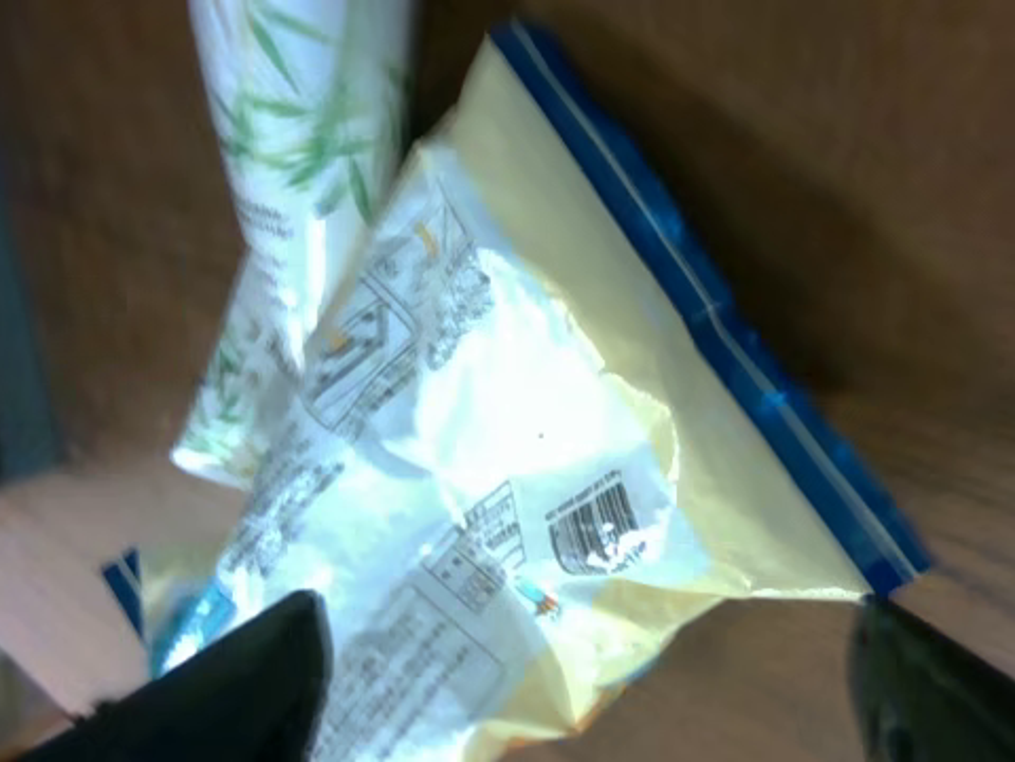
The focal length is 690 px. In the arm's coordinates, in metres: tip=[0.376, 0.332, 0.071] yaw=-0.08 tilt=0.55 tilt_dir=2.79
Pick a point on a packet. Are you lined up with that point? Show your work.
Packet: pixel (557, 473)
Spot straight below the gripper: (687, 523)
Error right in the picture: about -0.029 m
Error up in the picture: about 0.002 m
Picture right, in the arm's axes = (cos(yaw), sin(yaw)) = (cos(-0.08), sin(-0.08)) = (0.997, -0.080)
Picture up, in the arm's axes = (-sin(yaw), cos(yaw)) = (0.080, 0.997)
Move = error right * picture right + error up * picture up = -0.029 * (0.997, -0.080) + 0.002 * (0.080, 0.997) = (-0.029, 0.004) m
New position = tip + move = (0.376, 0.332) + (-0.029, 0.004) = (0.347, 0.336) m
Length of the move = sqrt((-0.029)^2 + 0.004^2) = 0.029 m
Lined up (within 0.02 m)? 0.029 >= 0.02, so no
